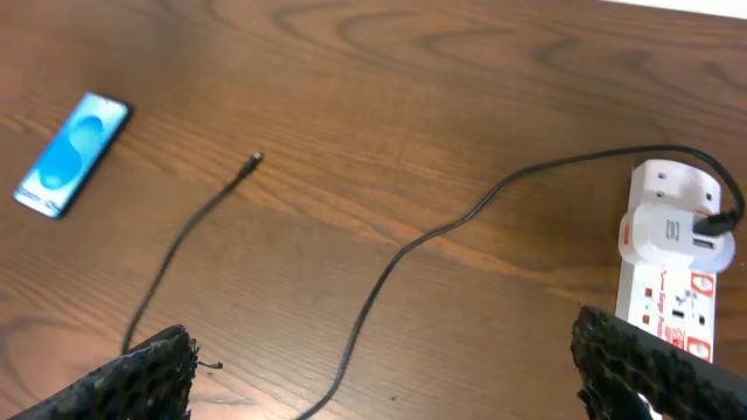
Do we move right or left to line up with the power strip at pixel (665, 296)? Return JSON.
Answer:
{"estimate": "right"}
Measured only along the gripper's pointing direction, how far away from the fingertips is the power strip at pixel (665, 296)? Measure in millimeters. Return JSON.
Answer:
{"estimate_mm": 176}
